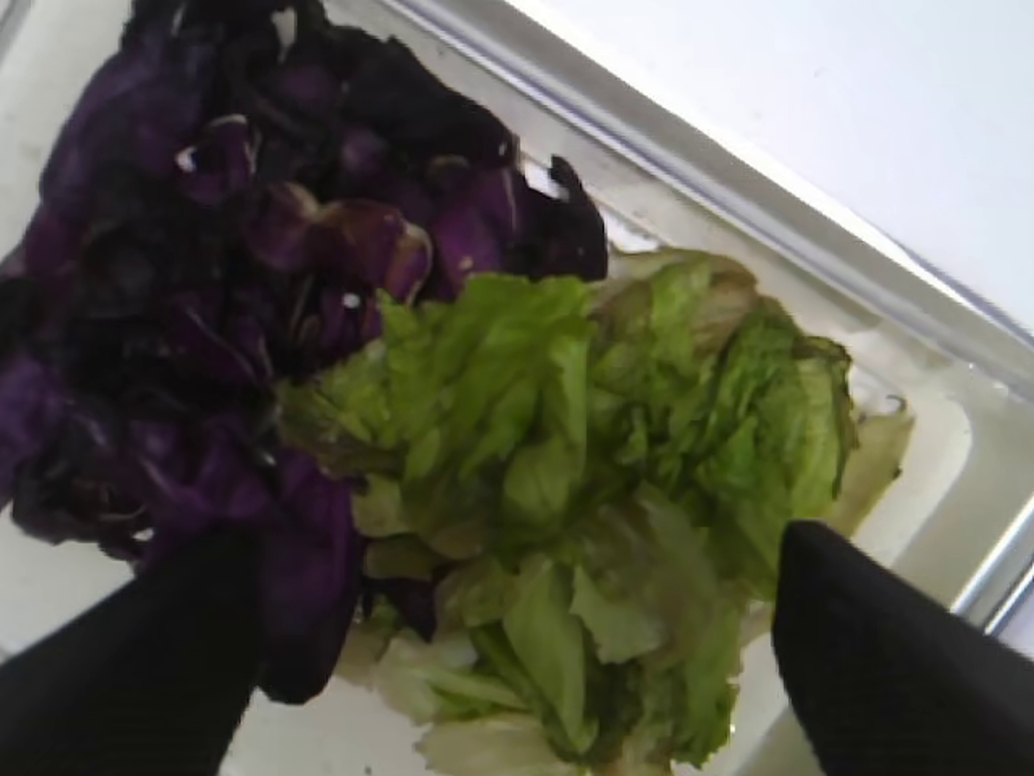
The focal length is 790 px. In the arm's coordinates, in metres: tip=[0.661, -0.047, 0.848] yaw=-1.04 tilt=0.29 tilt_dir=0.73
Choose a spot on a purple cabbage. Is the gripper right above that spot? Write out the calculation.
Purple cabbage: pixel (210, 244)
Where the gripper would land: (527, 528)
Offset right in the image ≈ -0.064 m
Offset up in the image ≈ 0.051 m
Image right, in the arm's axes = (cos(yaw), sin(yaw)) = (cos(-1.04), sin(-1.04)) = (0.506, -0.862)
Image up, in the arm's axes = (-sin(yaw), cos(yaw)) = (0.862, 0.506)
Move = offset right × image right + offset up × image up = -0.064 × (0.506, -0.862) + 0.051 × (0.862, 0.506) = (0.012, 0.081) m
Target = tip + move = (0.661, -0.047) + (0.012, 0.081) = (0.673, 0.034) m
Distance to move = √(0.012² + 0.081²) = 0.082 m
Lined up (within 0.02 m)? 0.082 ≥ 0.02, so no
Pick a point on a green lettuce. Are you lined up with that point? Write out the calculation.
Green lettuce: pixel (543, 437)
Where the gripper would land: (527, 528)
Offset right in the image ≈ 0.002 m
Offset up in the image ≈ 0.017 m
Image right, in the arm's axes = (cos(yaw), sin(yaw)) = (cos(-1.04), sin(-1.04)) = (0.506, -0.862)
Image up, in the arm's axes = (-sin(yaw), cos(yaw)) = (0.862, 0.506)
Move = offset right × image right + offset up × image up = 0.002 × (0.506, -0.862) + 0.017 × (0.862, 0.506) = (0.016, 0.007) m
Target = tip + move = (0.661, -0.047) + (0.016, 0.007) = (0.677, -0.040) m
Distance to move = √(0.016² + 0.007²) = 0.017 m
Lined up (within 0.02 m)? 0.017 < 0.02, so yes
